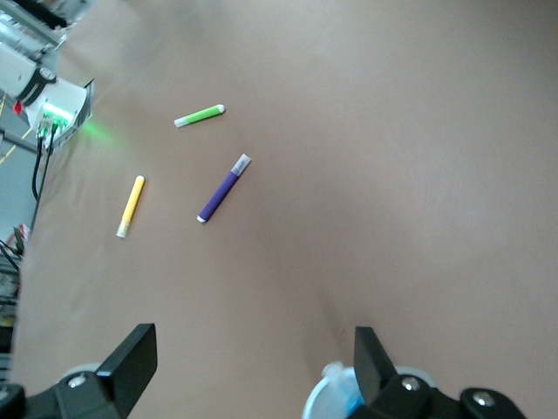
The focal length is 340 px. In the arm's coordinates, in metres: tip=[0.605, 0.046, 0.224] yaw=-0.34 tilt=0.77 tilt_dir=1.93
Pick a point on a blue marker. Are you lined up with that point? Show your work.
Blue marker: at (223, 189)
Going straight down, the gripper lands at: (389, 351)
Offset right in the picture ~ -0.229 m
Offset up in the picture ~ 0.253 m
Picture right, in the arm's axes = (cos(yaw), sin(yaw)) = (cos(-0.34), sin(-0.34)) = (0.943, -0.333)
Picture up, in the arm's axes = (-sin(yaw), cos(yaw)) = (0.333, 0.943)
Move = offset right * picture right + offset up * picture up = -0.229 * (0.943, -0.333) + 0.253 * (0.333, 0.943) = (-0.132, 0.315) m
New position = tip + move = (0.605, 0.046) + (-0.132, 0.315) = (0.473, 0.361) m
Distance to move = sqrt((-0.132)**2 + 0.315**2) = 0.342 m
Lined up (within 0.02 m)? 0.342 >= 0.02, so no
